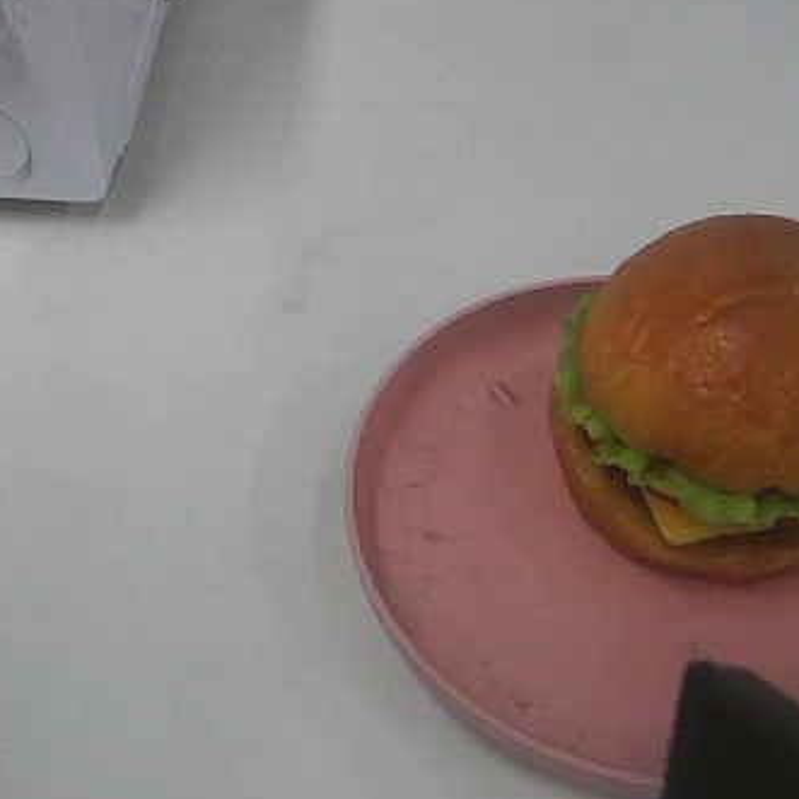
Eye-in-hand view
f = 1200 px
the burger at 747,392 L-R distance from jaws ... Right 0.131 m.
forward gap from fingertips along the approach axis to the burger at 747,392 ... 0.235 m.
